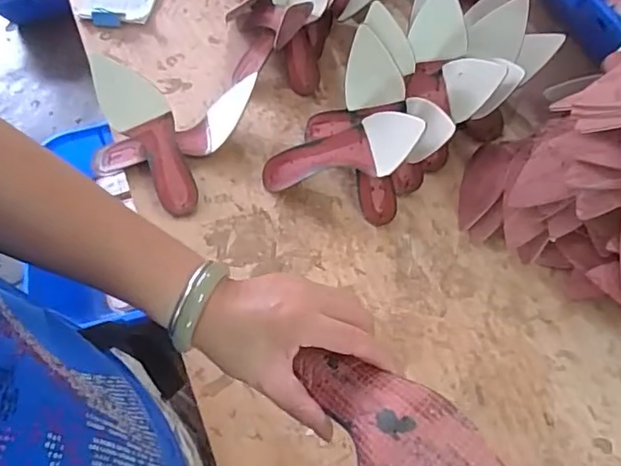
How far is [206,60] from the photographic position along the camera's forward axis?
94.6 centimetres

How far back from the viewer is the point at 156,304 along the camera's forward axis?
0.410 meters

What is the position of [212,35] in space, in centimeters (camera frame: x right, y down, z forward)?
(-17.0, -34.5, 96.6)

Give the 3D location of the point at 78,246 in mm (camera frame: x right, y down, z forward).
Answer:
(-161, 9, 397)

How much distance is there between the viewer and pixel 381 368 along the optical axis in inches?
15.24

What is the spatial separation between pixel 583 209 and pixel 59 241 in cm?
52.8

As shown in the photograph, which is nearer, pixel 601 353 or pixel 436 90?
pixel 601 353

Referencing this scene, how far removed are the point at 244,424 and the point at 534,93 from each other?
0.640 metres

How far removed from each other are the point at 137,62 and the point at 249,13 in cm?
21.3

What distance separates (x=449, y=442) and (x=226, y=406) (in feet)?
1.223

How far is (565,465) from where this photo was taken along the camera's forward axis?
2.018 ft

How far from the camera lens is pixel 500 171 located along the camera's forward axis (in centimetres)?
74.2

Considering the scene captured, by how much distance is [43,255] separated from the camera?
39.7 cm

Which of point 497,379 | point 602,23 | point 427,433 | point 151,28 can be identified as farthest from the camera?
point 151,28

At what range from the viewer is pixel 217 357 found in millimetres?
401

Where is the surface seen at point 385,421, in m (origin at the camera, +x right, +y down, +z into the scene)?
(0.046, 0.115, 0.355)

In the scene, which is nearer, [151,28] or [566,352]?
[566,352]

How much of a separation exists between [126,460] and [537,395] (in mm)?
497

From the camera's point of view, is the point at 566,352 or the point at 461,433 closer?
the point at 461,433

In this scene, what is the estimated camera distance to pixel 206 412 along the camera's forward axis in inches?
26.07

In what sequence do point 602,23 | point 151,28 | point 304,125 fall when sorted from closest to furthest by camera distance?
point 602,23, point 304,125, point 151,28

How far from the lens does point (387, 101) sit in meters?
0.755

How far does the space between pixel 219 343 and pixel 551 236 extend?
1.564 ft
